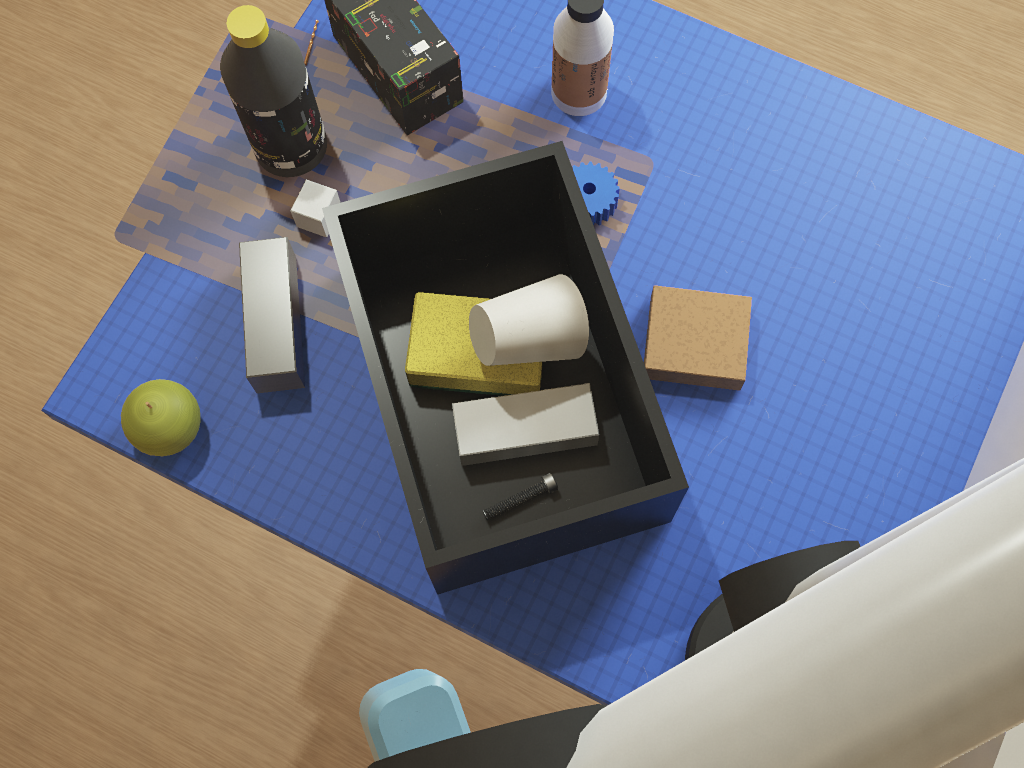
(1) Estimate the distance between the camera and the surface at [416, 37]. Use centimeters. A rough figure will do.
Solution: 107 cm
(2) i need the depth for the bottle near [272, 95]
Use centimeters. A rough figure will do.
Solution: 99 cm
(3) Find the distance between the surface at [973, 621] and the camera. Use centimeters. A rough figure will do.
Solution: 40 cm
